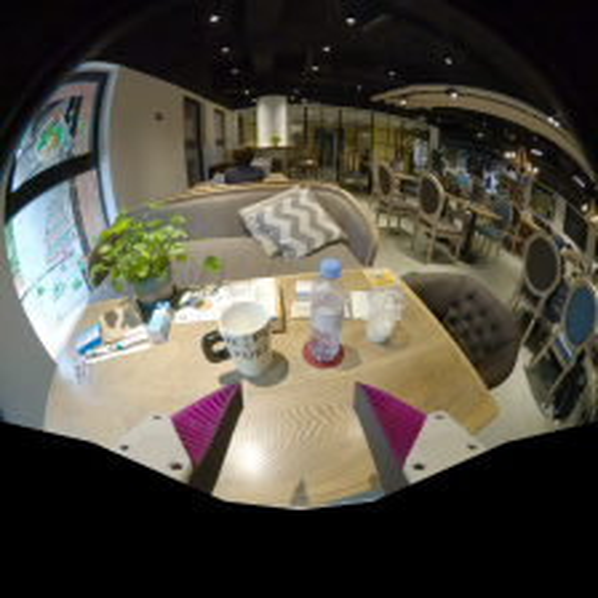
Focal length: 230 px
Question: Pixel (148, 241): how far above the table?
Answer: 206 mm.

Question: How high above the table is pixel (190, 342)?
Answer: 0 mm.

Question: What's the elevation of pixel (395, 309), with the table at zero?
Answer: 98 mm.

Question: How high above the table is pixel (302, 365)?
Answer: 0 mm.

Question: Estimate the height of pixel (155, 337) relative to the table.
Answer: 16 mm.

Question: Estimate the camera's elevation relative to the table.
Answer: 396 mm.

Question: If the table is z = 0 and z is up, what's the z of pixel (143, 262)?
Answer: 167 mm.

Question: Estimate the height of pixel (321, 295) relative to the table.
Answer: 165 mm.

